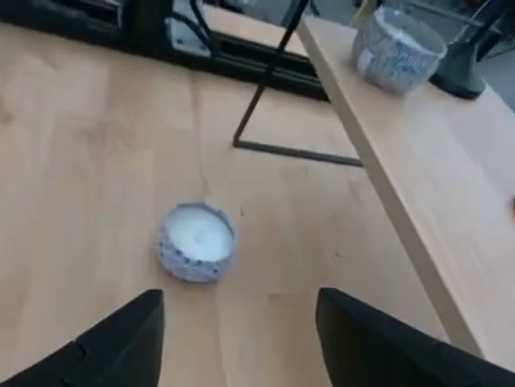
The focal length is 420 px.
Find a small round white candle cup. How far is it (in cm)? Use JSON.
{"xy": [195, 232], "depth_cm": 31.8}
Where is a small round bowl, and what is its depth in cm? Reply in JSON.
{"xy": [398, 46], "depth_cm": 27.9}
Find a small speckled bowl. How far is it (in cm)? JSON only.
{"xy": [193, 270], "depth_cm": 30.8}
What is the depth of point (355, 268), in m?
0.400
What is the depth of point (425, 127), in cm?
29.3
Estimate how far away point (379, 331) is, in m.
0.078
